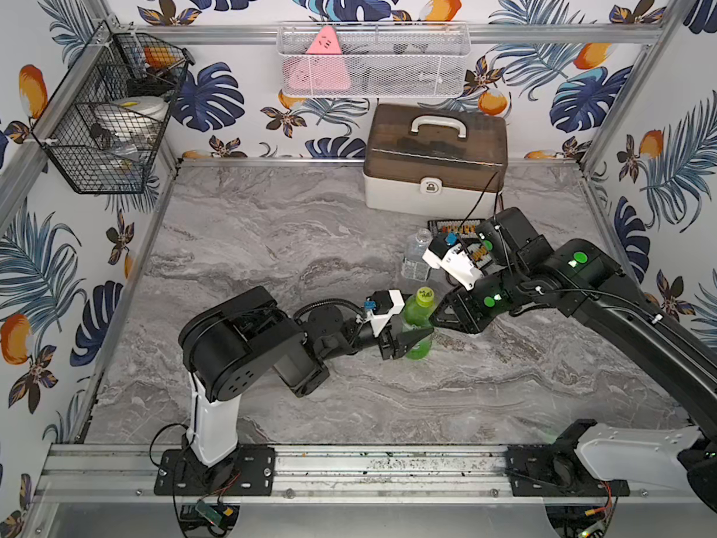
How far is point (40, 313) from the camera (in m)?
0.76
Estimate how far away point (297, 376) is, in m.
0.68
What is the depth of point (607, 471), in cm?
60.8
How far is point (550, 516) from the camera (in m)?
0.72
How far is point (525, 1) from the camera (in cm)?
91.8
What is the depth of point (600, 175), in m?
1.23
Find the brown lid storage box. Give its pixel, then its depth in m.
(417, 160), 0.968 m
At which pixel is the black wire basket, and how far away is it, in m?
(103, 129), 0.841 m
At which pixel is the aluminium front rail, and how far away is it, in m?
(392, 472), 0.772 m
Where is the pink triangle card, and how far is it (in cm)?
(323, 67), 92.0 cm
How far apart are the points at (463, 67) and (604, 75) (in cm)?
35.5
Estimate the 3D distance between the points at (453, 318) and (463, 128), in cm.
48.8
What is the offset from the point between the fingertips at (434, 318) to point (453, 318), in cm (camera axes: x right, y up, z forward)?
2.8, 0.3, -1.1
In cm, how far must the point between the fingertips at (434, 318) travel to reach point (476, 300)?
11.0
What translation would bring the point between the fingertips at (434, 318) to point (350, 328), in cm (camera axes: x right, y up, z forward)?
-13.8, -3.0, 5.0
